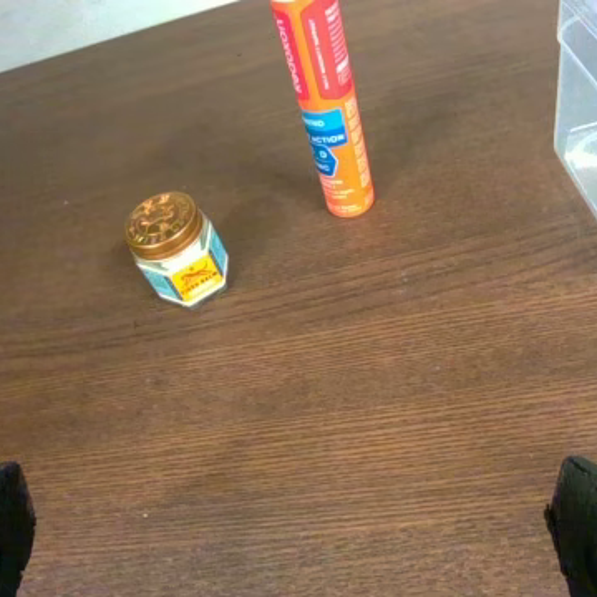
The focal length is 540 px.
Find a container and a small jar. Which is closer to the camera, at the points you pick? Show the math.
Container: at (312, 33), depth ~ 22.5 cm
Small jar: at (171, 237), depth ~ 26.0 cm
Comparison: 22.5 < 26.0
Closer: container
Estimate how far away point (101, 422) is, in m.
0.263
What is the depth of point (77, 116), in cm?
47.5
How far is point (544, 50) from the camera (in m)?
0.358
